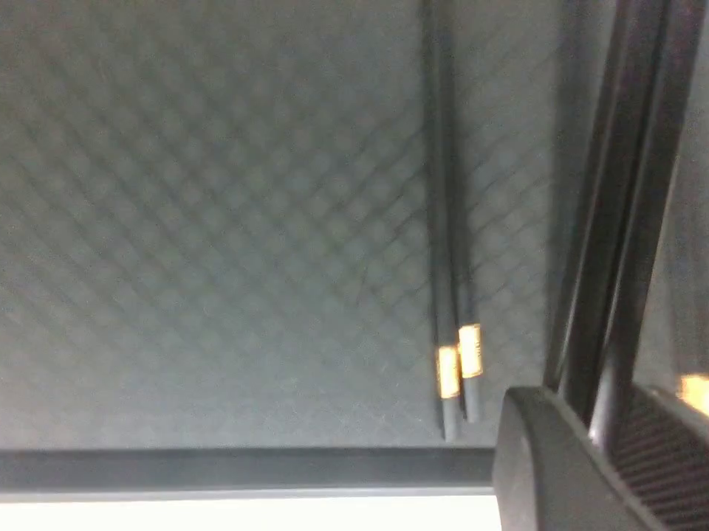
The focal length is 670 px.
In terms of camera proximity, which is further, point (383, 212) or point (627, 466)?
point (383, 212)

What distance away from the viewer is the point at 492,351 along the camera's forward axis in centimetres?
27.3

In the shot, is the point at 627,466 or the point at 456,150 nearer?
the point at 627,466

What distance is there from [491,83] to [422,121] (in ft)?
0.097

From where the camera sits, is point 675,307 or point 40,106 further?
point 675,307

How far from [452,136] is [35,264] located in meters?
0.162

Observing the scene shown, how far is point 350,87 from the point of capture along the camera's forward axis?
0.803ft

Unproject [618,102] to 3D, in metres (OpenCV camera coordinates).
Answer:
(0.041, -0.025, 0.106)

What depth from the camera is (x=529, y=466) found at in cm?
9.5

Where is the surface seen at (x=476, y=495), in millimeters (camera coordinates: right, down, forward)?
(51, 96, 280)

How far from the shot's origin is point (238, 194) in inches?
9.71

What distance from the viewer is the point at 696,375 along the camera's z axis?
0.936 feet

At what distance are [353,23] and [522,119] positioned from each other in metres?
0.074

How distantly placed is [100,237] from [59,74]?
0.189 ft

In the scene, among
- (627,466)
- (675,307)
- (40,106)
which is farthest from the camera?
(675,307)

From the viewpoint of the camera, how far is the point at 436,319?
267 mm

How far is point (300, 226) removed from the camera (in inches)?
9.96

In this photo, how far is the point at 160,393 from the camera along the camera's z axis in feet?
0.836

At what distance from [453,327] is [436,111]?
0.277 feet

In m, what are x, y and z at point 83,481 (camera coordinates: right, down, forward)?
(-0.104, 0.083, 0.251)

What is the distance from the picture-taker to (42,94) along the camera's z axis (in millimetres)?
228

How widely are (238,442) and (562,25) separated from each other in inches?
7.98

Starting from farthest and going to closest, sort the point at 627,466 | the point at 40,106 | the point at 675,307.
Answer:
the point at 675,307 > the point at 40,106 > the point at 627,466
